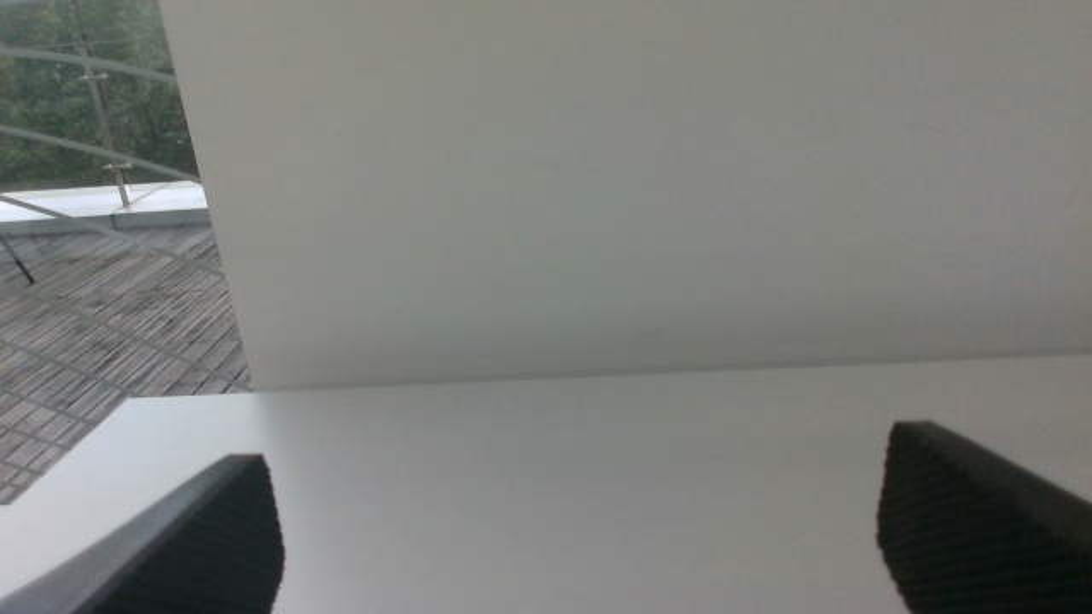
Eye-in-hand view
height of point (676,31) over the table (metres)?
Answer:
0.243 m
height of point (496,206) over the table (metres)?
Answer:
0.126 m
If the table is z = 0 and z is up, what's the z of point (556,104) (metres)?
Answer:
0.200 m
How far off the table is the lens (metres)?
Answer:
0.274 m
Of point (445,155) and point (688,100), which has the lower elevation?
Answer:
point (445,155)
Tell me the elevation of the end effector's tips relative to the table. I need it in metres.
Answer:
0.202 m
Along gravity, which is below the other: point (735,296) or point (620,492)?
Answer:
point (620,492)
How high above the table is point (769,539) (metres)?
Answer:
0.000 m
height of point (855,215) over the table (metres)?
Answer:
0.101 m
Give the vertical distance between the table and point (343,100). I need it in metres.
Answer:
0.213 m
